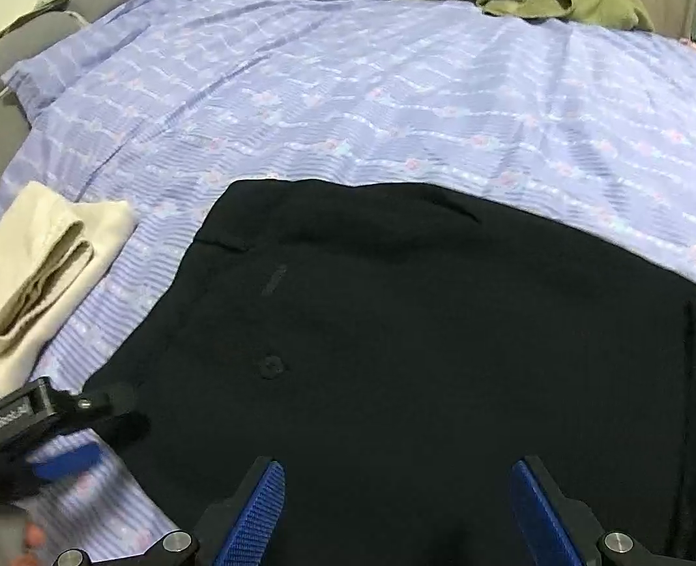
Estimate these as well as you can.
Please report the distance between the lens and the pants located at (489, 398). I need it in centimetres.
Its depth is about 18.9 cm.
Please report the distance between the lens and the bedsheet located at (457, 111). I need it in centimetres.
Its depth is about 38.7 cm.
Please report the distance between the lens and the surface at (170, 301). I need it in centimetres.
Its depth is about 27.7 cm.
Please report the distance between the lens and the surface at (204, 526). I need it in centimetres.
Its depth is about 7.5 cm.
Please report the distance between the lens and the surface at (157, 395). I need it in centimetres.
Its depth is about 23.2 cm.
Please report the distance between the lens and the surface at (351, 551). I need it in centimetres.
Its depth is about 15.2 cm.
